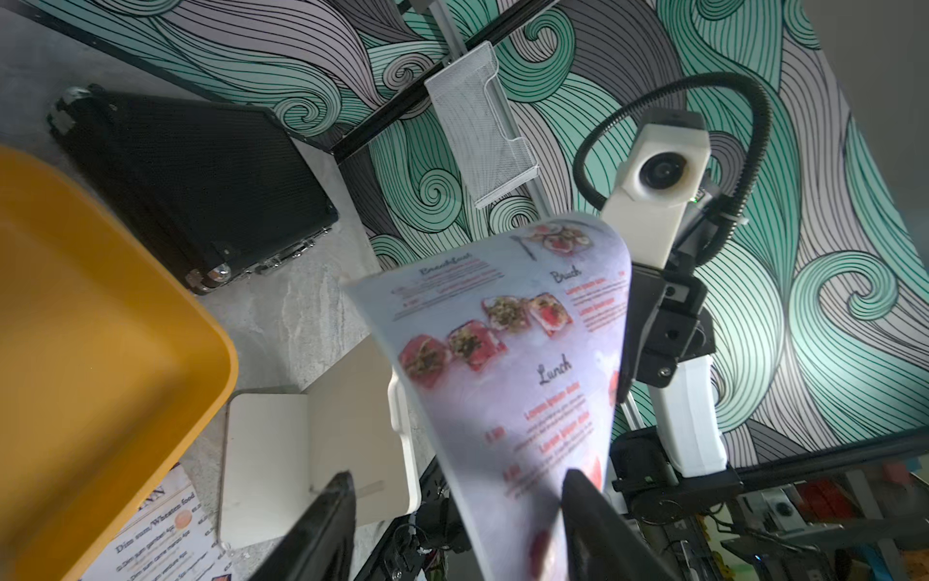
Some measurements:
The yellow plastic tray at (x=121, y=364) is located 37.5 centimeters from the end effector's fingertips.
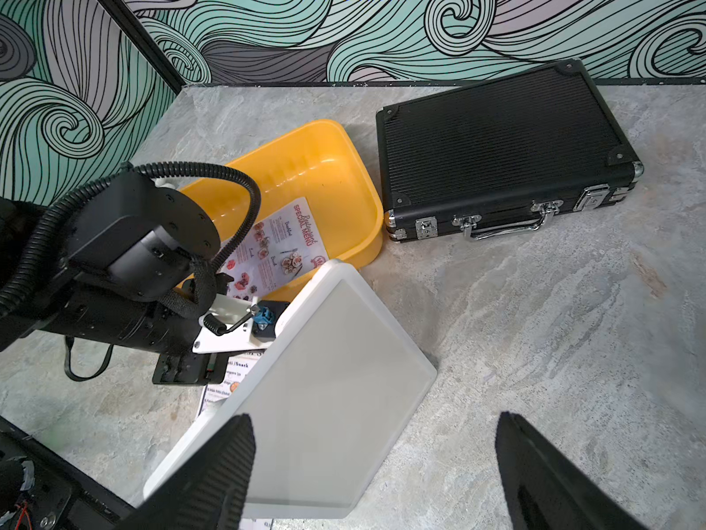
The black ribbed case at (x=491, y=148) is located 38.3 centimeters from the end effector's fingertips.
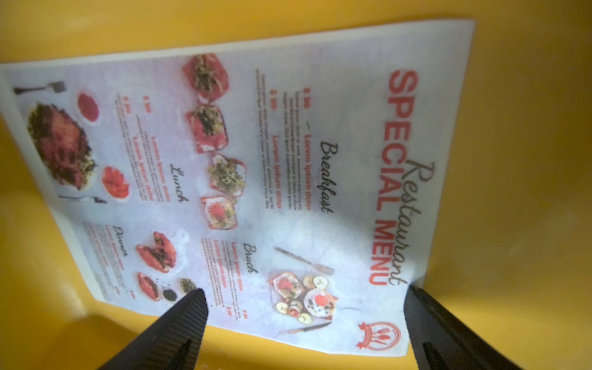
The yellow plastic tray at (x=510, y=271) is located 8.6 centimeters from the end effector's fingertips.
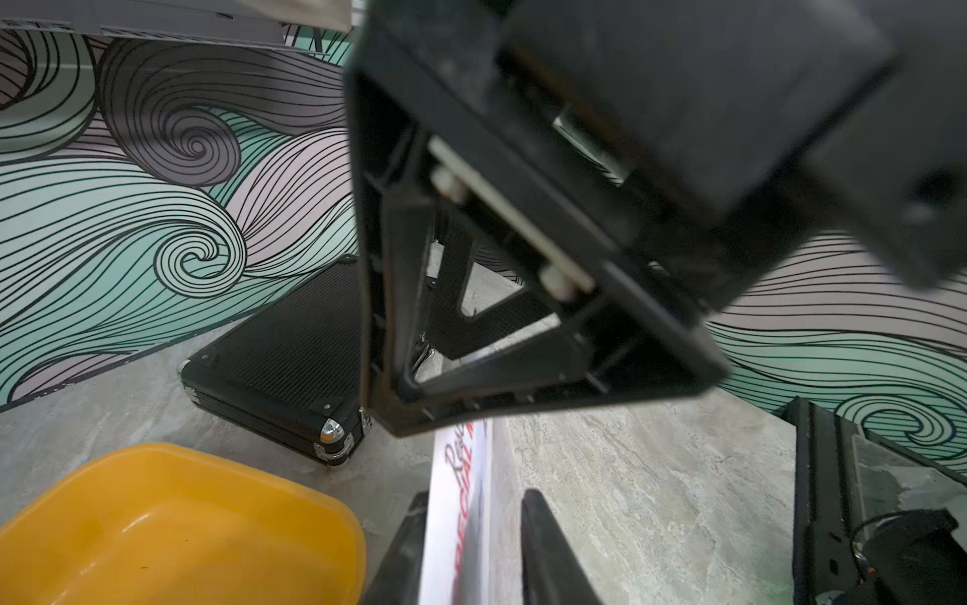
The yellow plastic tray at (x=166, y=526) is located 36.4 centimeters from the end effector's fingertips.
